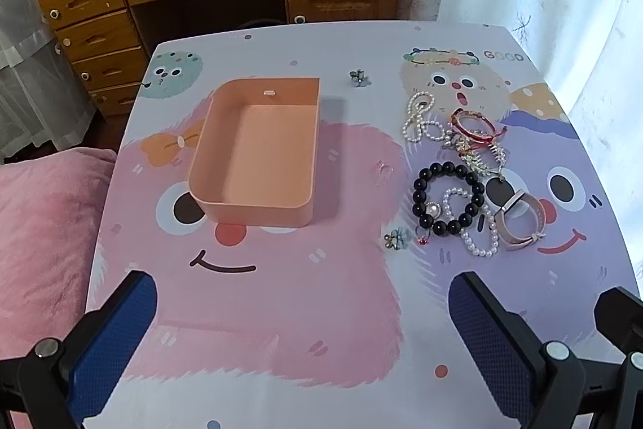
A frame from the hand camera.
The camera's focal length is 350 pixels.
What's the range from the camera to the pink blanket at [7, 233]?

The pink blanket at [7, 233] lies at roughly 513 millimetres from the camera.

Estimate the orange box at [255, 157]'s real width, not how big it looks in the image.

For the orange box at [255, 157], the width is 137 millimetres.

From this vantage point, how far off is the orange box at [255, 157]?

The estimated depth of the orange box at [255, 157] from the camera is 409 millimetres.

